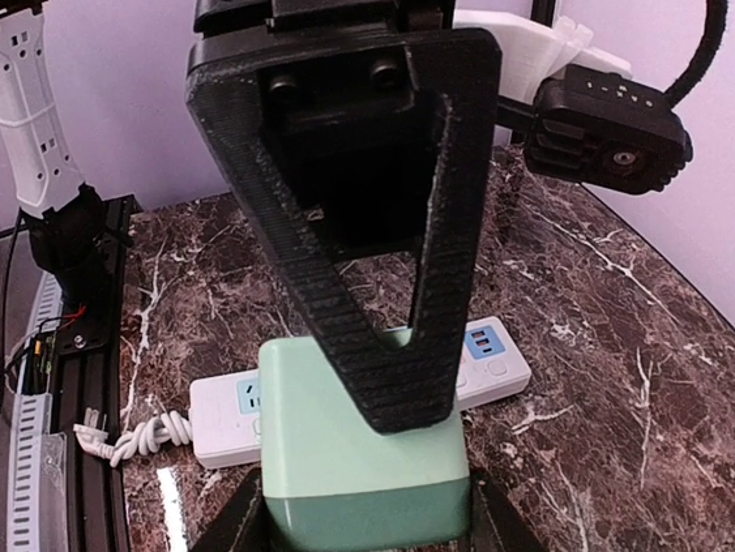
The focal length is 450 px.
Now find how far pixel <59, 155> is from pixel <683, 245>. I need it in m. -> roughly 0.779 m
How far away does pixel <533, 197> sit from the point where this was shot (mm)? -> The camera is 650 mm from pixel <533, 197>.
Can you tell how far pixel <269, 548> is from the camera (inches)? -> That's 3.4 in.
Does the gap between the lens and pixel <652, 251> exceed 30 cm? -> Yes.
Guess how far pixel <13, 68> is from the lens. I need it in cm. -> Close to 26.3 cm.
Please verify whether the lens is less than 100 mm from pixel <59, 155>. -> No.
